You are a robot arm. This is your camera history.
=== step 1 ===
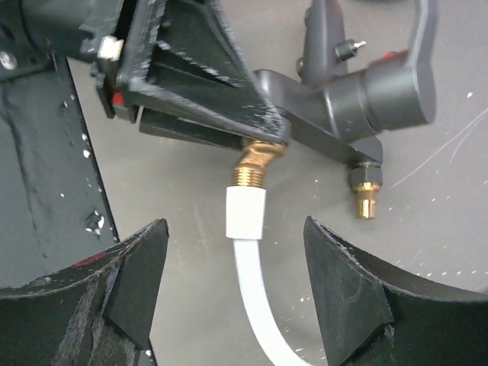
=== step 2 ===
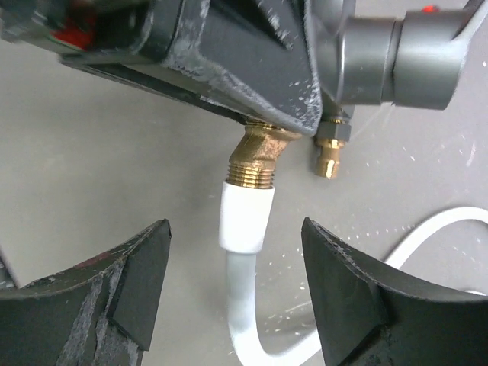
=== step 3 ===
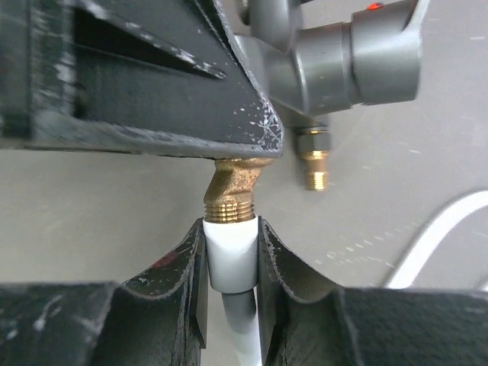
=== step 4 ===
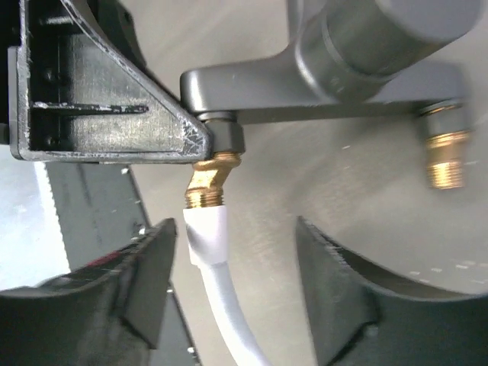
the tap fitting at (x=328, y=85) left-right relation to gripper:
Right
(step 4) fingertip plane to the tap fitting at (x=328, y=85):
4 cm
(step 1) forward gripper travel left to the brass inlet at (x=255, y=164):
4 cm
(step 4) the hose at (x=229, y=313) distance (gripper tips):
4 cm
